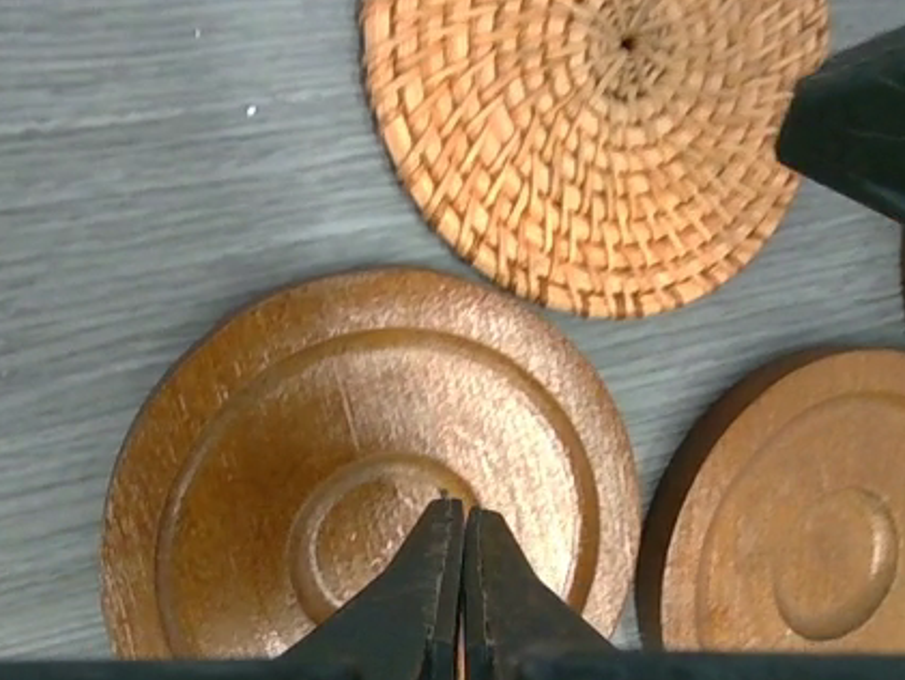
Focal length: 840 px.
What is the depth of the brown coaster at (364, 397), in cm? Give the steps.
Actual span ≈ 10.2 cm
Edge pixels: (112, 477), (626, 441)
Span in pixels = √((626 − 112)² + (477 − 441)²) = 515 px
Depth = focal length × actual span / span in pixels = 840 × 10.2 / 515 = 16.6 cm
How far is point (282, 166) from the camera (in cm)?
15.6
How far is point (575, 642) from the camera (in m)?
0.084
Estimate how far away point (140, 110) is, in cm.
14.6
